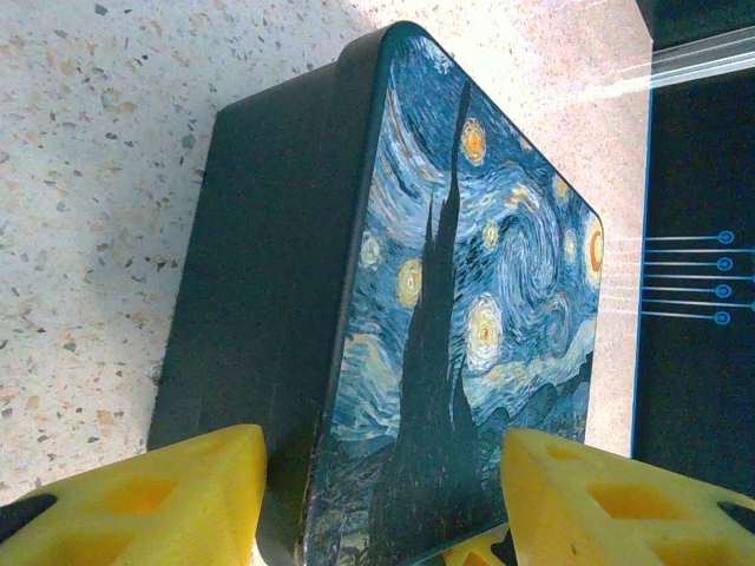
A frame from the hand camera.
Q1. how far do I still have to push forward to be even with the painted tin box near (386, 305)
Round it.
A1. 2 cm

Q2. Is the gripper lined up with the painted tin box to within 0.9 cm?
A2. no

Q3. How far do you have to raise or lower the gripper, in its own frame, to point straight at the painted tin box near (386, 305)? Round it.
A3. 2 cm up

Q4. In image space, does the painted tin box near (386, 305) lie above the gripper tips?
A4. yes

